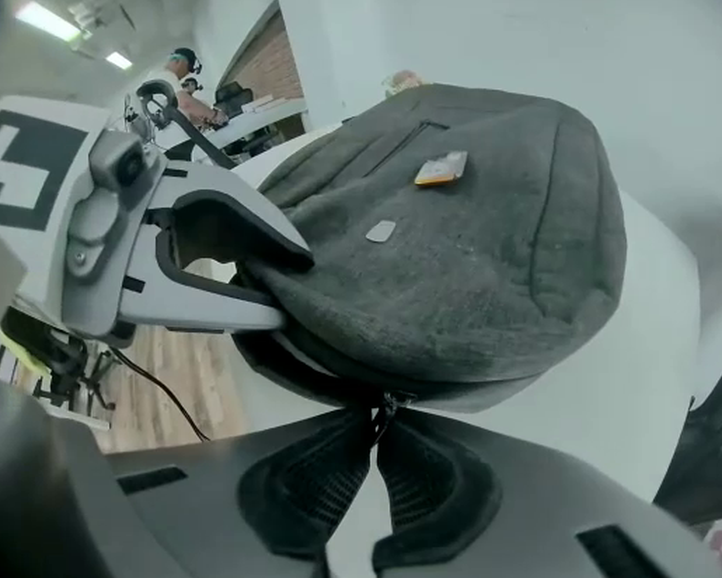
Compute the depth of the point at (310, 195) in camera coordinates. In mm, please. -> The depth is 202 millimetres.
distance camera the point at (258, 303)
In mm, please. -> I'd estimate 112 millimetres.
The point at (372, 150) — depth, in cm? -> 21.0 centimetres from the camera.
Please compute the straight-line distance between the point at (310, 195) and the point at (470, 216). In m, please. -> About 0.149 metres apart.
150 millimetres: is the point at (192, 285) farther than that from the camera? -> No.
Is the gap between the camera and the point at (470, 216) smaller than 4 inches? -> No.
